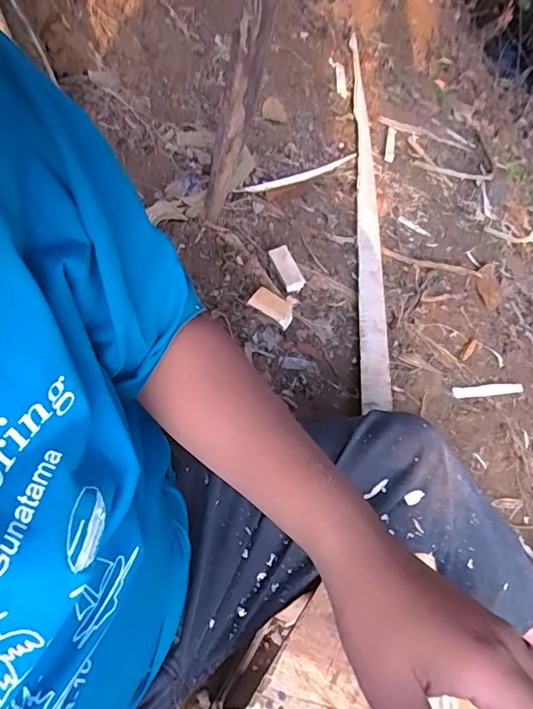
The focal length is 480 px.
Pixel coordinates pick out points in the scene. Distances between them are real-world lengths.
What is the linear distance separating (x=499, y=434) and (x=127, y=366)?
2.592 feet

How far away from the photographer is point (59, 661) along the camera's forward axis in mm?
252

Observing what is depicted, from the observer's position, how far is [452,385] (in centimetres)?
91.7

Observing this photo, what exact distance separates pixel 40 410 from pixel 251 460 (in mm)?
138

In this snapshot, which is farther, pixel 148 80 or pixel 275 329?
pixel 148 80

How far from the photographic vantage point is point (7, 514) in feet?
0.677

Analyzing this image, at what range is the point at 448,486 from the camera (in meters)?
0.572

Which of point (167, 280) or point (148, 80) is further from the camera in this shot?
point (148, 80)

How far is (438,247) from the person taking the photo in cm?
114.8

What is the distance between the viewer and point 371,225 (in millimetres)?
1094

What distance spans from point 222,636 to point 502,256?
46.27 inches

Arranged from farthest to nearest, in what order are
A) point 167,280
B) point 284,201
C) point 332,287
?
point 284,201 > point 332,287 > point 167,280

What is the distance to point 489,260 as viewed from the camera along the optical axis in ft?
3.938

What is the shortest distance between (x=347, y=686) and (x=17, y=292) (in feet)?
1.373

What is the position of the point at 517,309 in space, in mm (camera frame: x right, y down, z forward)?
(602, -109, 1145)

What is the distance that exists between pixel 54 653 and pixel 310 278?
32.01 inches

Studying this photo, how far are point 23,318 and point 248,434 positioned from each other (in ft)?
0.517

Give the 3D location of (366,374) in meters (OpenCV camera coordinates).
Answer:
(0.174, 0.034, 0.831)

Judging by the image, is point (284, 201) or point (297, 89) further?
point (297, 89)

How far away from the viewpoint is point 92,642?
0.850 feet

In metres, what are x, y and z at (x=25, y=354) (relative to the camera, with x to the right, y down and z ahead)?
(-0.112, 0.000, 0.222)

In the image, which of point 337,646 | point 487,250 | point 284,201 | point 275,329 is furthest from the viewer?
point 487,250

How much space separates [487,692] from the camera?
0.214 meters
